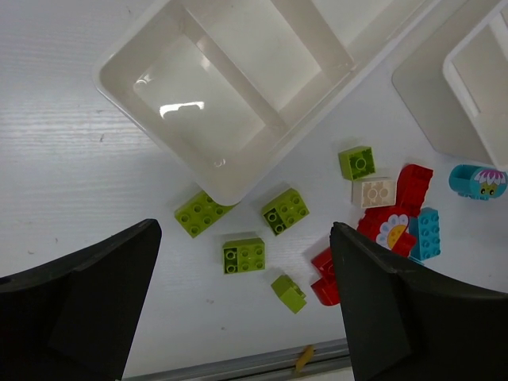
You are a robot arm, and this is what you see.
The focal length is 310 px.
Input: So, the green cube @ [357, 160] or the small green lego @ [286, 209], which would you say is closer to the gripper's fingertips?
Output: The small green lego
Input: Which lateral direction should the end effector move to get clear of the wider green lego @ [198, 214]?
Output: Right
